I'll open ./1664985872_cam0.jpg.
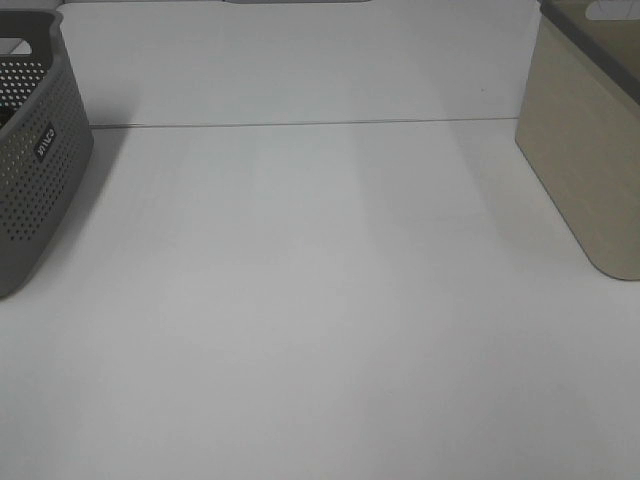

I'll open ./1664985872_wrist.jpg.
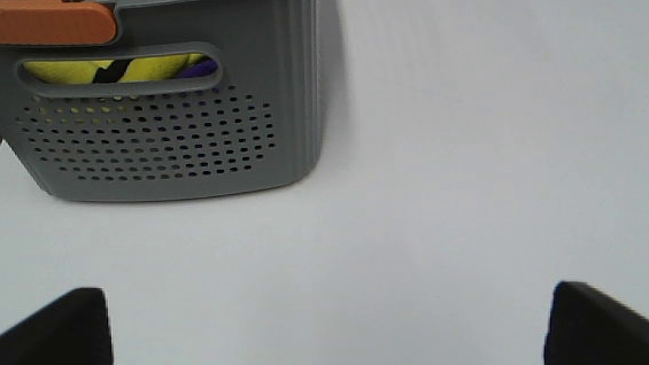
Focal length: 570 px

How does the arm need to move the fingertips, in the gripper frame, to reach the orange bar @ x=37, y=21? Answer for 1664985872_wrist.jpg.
Left: 142 millimetres, then up: 43 millimetres, then forward: 195 millimetres.
